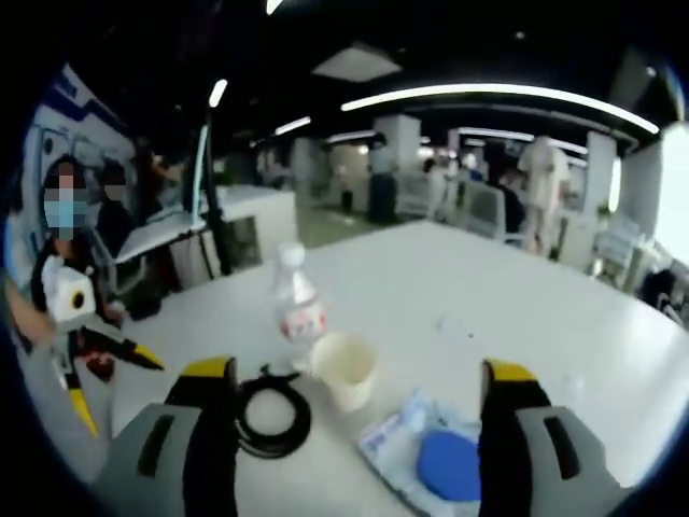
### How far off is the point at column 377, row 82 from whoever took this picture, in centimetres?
303.0 centimetres

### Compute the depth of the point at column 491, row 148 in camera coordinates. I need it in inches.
96.2 inches

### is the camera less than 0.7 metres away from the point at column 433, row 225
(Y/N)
N

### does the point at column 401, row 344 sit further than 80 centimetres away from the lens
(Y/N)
N

